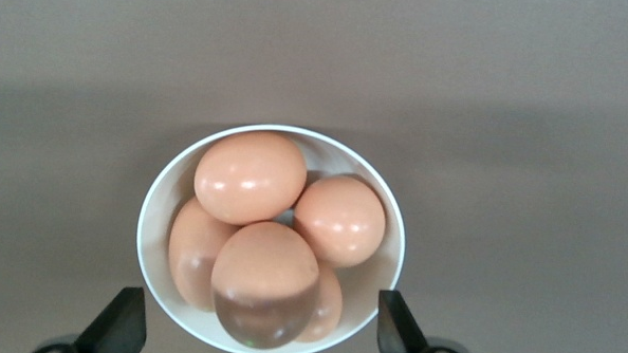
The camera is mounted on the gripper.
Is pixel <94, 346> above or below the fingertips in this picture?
below
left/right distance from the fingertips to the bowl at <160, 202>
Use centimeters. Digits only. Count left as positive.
+4.9
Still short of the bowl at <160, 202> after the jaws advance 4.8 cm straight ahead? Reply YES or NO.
NO
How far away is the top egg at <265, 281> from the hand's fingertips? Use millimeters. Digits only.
14
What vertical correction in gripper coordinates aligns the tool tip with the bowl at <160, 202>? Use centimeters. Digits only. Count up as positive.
+3.4
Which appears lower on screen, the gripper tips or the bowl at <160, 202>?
the gripper tips
